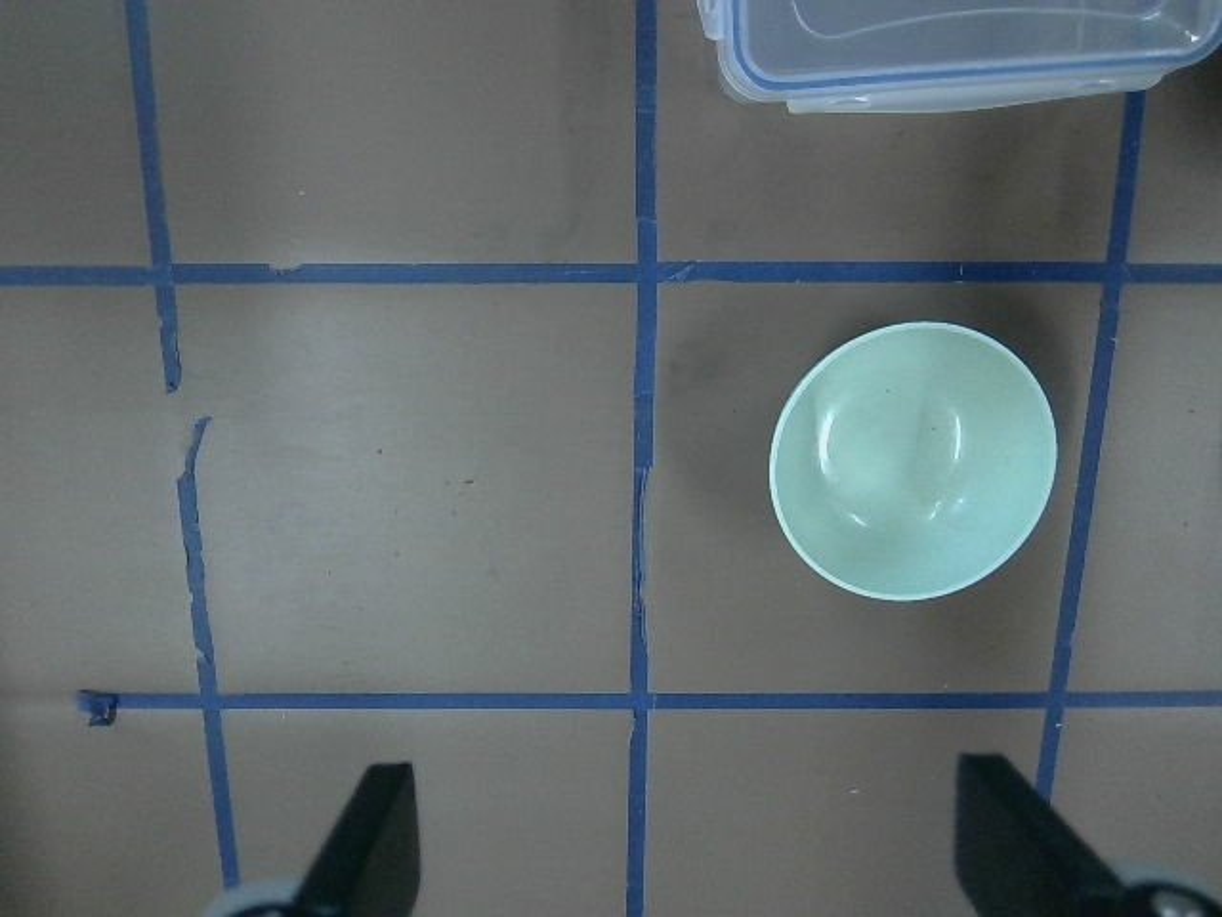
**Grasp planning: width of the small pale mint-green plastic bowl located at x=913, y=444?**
13.3 cm

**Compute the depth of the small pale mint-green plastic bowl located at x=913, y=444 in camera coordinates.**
46.2 cm

